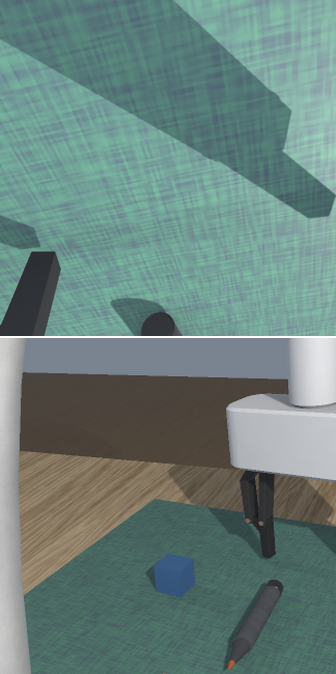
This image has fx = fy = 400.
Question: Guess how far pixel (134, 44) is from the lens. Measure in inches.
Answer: The camera is 3.8 inches from pixel (134, 44).

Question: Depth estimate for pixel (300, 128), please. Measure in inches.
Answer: 4.6 inches or so.

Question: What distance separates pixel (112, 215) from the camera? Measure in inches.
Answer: Roughly 5.4 inches.

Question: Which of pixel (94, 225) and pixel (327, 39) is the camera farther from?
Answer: pixel (94, 225)

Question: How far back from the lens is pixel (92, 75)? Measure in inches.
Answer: It's roughly 4.0 inches from the lens.

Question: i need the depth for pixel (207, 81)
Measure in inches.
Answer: I'd say 4.1 inches.

